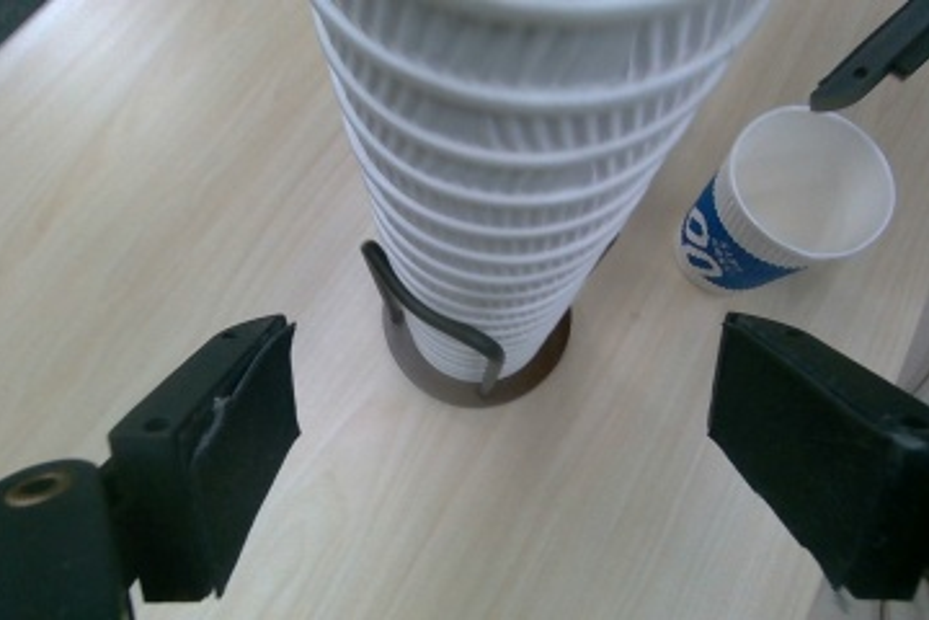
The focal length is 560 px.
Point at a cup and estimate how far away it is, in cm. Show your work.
Pixel: (752, 231)
Endpoints: (753, 122), (802, 269)
Span in pixels = sqrt((802 - 753)^2 + (269 - 122)^2) = 155 px
Physical span: about 7.4 cm
Distance from the camera = focal length * physical span / span in pixels = 560 * 7.4 / 155 = 26.7 cm
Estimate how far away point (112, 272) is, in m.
0.34
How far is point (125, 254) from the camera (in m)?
0.34
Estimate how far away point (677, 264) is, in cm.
34.4
